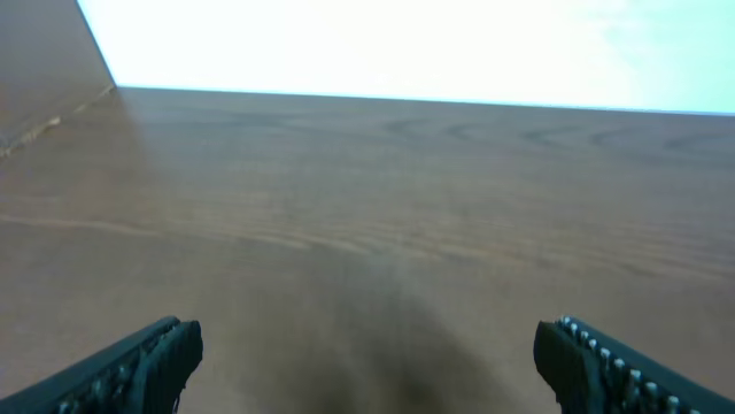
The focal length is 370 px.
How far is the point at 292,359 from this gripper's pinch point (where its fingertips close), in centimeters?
22.0

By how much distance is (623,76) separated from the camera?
22.29 inches

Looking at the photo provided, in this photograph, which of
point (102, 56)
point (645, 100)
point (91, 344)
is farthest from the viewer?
point (102, 56)

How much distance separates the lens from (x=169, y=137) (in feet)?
1.78

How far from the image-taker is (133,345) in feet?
0.25

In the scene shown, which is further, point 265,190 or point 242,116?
point 242,116

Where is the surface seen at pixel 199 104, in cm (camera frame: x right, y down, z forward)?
(-28.6, -17.2, 62.1)

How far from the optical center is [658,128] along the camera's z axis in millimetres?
554

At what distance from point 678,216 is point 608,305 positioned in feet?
0.57

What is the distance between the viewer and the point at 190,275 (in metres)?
0.35

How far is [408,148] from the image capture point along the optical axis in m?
0.51

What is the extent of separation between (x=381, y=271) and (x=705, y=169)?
452 millimetres

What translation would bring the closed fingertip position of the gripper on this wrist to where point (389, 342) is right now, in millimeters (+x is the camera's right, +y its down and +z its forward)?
(17, 75, 205)

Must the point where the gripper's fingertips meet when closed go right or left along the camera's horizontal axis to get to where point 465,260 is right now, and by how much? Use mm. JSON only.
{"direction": "right", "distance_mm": 94}

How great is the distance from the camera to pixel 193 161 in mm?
495

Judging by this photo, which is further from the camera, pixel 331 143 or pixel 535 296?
pixel 331 143

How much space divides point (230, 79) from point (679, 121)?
0.73m

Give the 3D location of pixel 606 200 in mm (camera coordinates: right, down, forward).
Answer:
(275, -8, 432)

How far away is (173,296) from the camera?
33.4 cm

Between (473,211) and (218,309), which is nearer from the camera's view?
(218,309)

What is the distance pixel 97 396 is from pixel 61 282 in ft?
1.22

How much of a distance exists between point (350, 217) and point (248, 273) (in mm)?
121

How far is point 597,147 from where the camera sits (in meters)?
0.52

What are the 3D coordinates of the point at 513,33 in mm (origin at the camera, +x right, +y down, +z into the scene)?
(212, -256, 547)

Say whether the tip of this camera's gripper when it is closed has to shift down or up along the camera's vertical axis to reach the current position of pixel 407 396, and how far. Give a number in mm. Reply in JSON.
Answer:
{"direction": "down", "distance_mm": 103}

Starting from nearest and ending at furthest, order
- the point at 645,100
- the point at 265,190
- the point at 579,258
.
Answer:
the point at 579,258, the point at 265,190, the point at 645,100

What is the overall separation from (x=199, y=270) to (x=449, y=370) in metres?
0.24
